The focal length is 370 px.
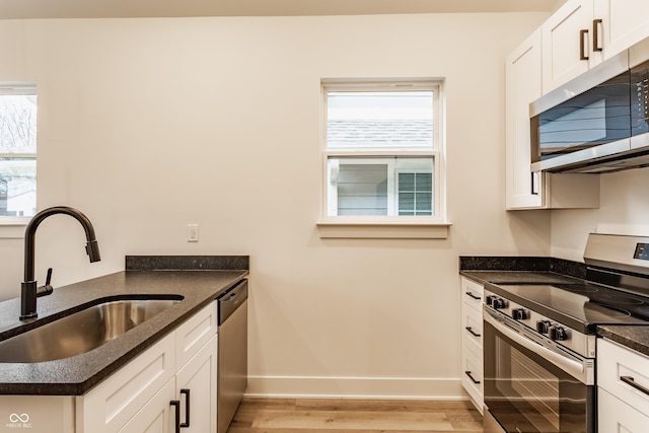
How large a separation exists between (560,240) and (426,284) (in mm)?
904

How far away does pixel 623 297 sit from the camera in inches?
65.4

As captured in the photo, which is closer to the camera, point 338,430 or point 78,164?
point 338,430

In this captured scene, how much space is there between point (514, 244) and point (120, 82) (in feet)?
9.65

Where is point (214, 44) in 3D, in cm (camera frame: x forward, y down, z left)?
(254, -120, 76)

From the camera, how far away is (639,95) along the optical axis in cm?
131

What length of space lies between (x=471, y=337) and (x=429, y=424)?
1.89 ft

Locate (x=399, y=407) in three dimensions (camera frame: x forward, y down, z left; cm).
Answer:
(239, 124, -49)

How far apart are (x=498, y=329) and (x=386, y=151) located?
1.35m

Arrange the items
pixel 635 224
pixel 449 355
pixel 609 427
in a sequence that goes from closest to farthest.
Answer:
pixel 609 427 < pixel 635 224 < pixel 449 355

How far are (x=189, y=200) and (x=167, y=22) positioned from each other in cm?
124

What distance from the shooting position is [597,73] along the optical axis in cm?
149

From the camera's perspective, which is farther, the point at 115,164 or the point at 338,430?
the point at 115,164

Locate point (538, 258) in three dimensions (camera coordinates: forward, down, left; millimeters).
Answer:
(2471, 280, -1447)

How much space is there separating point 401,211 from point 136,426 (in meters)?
2.02

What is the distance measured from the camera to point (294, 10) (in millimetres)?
2488

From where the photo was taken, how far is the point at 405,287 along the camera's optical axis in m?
2.51

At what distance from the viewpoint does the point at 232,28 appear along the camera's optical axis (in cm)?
254

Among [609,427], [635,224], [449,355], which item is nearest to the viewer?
[609,427]

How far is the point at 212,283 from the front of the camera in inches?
80.1

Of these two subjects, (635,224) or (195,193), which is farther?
(195,193)

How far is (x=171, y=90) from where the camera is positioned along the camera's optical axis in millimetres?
2545

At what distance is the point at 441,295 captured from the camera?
250 cm
